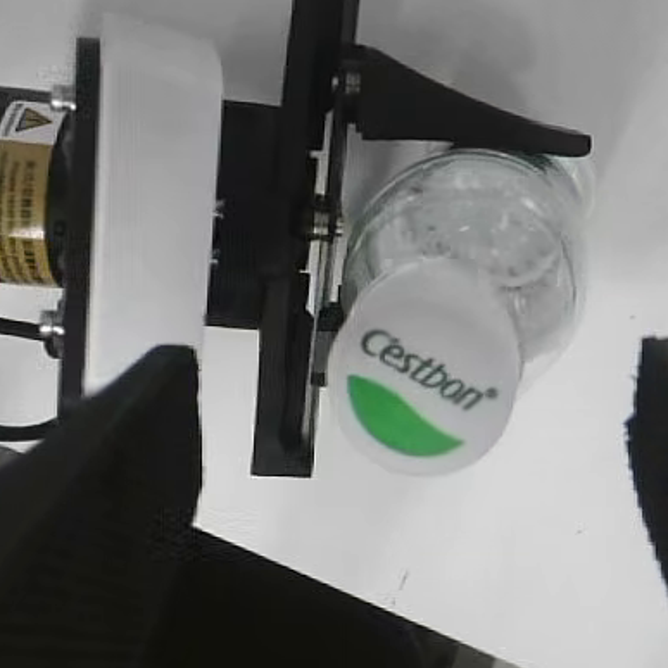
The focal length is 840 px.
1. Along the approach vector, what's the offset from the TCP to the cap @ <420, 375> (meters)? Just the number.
0.013
